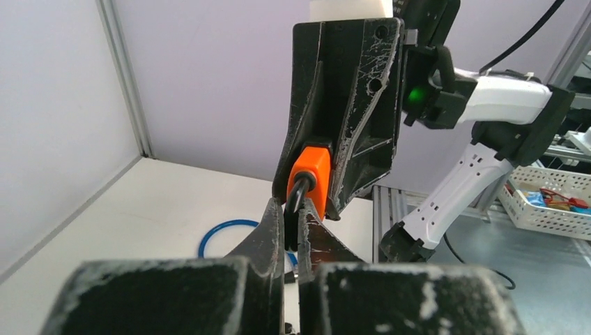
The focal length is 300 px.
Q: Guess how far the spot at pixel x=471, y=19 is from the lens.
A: ~0.595m.
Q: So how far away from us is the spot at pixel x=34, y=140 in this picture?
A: ~0.613m.
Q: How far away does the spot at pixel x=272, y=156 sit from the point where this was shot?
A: ~0.893m.
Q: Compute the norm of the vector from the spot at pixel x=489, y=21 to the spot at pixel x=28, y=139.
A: ~0.956m.
